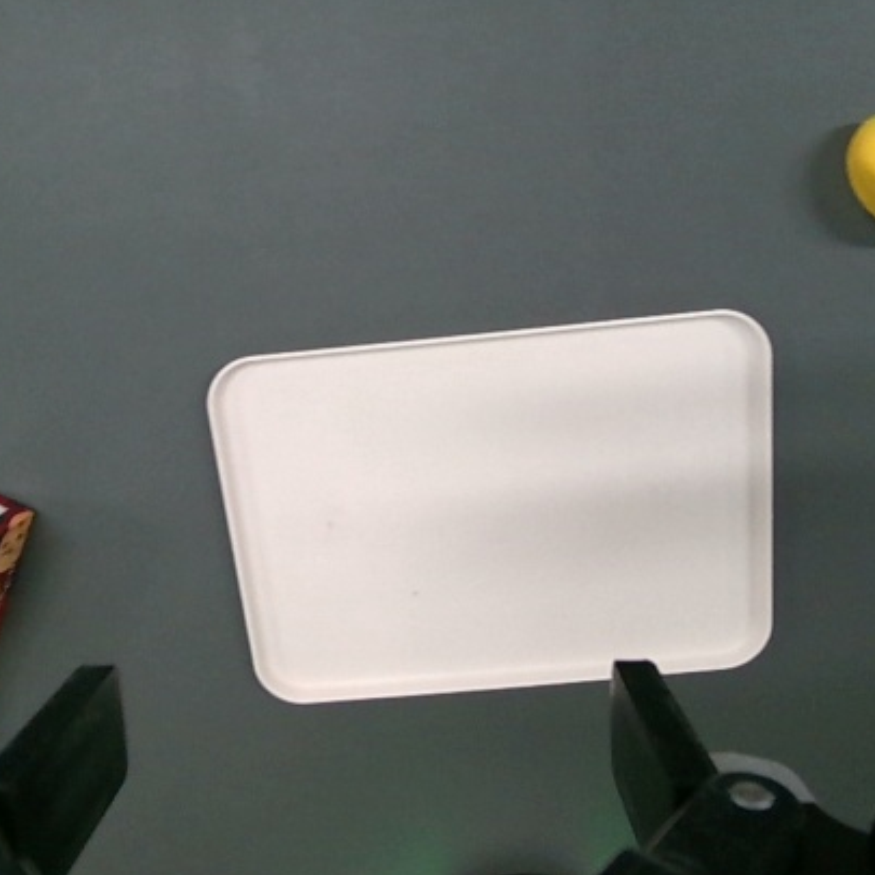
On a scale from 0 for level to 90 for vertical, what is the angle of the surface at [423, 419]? 0°
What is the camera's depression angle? 73°
